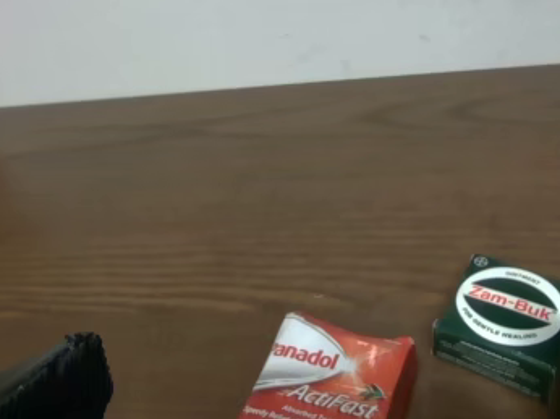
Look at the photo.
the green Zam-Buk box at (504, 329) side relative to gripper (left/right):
right
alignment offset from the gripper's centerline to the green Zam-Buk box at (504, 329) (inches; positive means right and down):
[3.3, 4.6]
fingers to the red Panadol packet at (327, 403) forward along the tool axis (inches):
3.5
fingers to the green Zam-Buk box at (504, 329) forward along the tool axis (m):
0.132
